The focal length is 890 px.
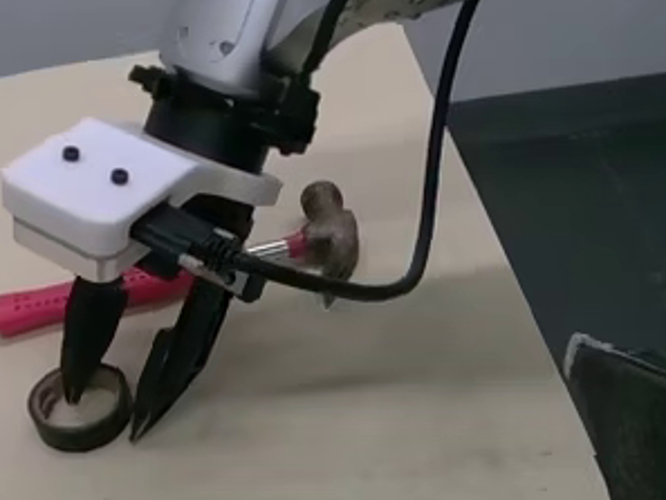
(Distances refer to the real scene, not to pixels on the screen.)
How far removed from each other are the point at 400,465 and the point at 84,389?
5.34 inches

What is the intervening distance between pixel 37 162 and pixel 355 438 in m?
0.159

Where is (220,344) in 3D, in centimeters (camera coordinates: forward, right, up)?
(38.6, -4.9, -4.2)

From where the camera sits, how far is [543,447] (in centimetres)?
33.2

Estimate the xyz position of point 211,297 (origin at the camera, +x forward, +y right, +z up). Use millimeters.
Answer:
(329, -45, -18)

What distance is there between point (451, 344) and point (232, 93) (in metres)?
0.145

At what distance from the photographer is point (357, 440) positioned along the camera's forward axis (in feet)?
1.115

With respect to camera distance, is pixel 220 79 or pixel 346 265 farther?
pixel 346 265

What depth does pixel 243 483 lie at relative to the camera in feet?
1.070

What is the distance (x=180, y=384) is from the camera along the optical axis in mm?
342

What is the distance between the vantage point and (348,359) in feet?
1.224

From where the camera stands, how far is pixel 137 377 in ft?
1.232

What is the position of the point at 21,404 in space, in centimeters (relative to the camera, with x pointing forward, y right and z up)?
(36.5, -13.4, -6.7)

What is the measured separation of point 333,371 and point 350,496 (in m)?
0.063

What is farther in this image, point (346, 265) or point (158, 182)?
point (346, 265)

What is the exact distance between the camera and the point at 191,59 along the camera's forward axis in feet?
0.994

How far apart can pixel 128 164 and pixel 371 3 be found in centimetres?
9.7

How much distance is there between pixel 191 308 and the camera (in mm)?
332

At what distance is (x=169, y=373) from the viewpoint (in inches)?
13.32
